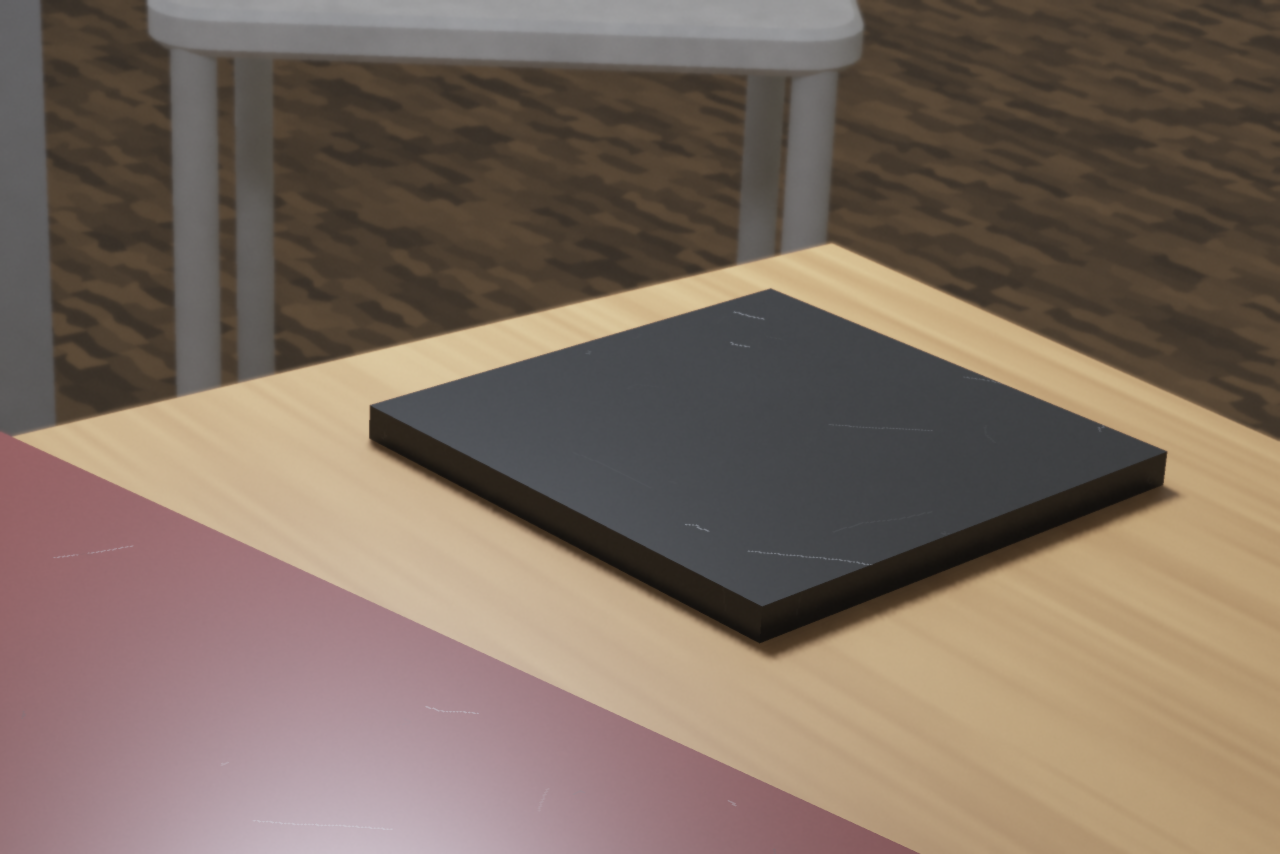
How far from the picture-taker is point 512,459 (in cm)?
45.1

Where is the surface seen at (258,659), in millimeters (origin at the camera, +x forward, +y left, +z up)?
(399, 50, -30)

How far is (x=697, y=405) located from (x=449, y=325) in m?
2.16

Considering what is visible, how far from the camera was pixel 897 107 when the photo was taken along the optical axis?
3.27m

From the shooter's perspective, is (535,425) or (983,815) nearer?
(983,815)

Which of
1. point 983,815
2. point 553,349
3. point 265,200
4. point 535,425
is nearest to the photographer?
point 983,815

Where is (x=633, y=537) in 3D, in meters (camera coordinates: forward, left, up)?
(0.428, 0.001, -0.016)

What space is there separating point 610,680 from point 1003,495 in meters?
0.08

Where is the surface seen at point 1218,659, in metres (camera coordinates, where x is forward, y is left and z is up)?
(0.413, -0.078, -0.032)

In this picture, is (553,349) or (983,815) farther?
(553,349)

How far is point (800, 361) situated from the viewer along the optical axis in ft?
1.61

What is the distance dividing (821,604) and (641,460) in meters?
0.05

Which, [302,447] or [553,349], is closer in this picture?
[302,447]

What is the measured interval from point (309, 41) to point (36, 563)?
1440 millimetres

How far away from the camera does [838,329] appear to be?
505 mm

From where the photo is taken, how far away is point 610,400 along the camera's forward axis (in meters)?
0.47

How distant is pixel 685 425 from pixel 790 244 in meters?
1.45

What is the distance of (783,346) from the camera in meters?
0.50

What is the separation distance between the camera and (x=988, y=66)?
3.42 metres

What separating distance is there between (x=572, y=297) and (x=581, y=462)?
2.25 meters

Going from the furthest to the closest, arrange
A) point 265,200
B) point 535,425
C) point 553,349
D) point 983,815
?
point 265,200 → point 553,349 → point 535,425 → point 983,815

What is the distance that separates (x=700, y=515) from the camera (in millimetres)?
435

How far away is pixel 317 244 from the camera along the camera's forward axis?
2799mm
